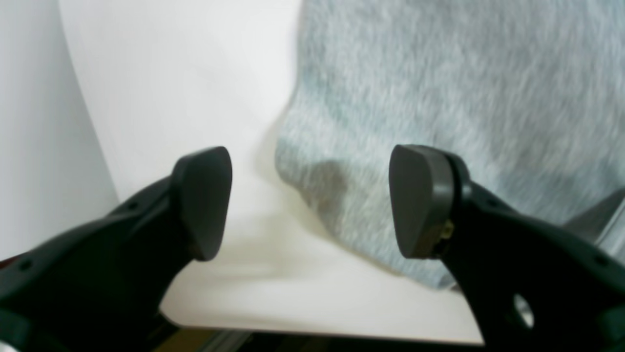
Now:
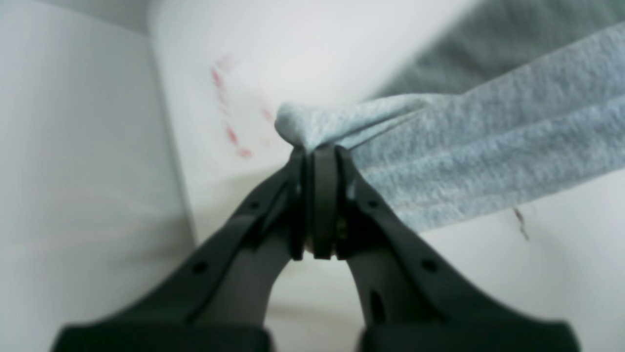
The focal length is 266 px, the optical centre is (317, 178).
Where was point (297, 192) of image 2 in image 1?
on the gripper
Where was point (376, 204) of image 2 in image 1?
on the gripper
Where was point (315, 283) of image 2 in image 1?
[243, 163]
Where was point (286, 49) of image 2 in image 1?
out of view
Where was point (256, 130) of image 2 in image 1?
out of view
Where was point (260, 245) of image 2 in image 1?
on the gripper
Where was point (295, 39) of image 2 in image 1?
out of view
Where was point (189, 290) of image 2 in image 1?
on the gripper
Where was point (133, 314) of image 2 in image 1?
on the gripper
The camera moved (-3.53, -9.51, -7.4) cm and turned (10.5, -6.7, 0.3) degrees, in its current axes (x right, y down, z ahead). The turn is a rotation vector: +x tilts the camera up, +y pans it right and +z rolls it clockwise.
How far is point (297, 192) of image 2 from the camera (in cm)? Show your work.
Same point in image 1: it moves with the camera, so can't triangulate
Estimated depth ~ 9.3 cm
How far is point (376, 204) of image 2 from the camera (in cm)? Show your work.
Same point in image 1: it moves with the camera, so can't triangulate
Estimated depth ~ 8.6 cm
